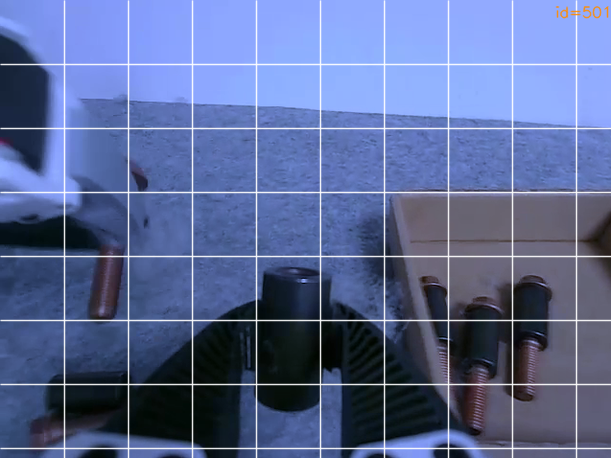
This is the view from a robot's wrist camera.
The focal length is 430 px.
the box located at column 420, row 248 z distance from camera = 28.6 centimeters.
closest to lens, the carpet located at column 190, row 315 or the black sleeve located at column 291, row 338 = The black sleeve.
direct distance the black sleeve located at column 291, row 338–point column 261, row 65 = 35.9 centimeters.
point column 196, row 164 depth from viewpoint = 36.6 centimeters.
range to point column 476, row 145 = 39.0 centimeters.
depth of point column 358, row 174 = 35.4 centimeters.
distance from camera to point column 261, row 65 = 42.0 centimeters.
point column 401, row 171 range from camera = 35.7 centimeters.
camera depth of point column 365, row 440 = 7.9 centimeters.
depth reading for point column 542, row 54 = 38.4 centimeters.
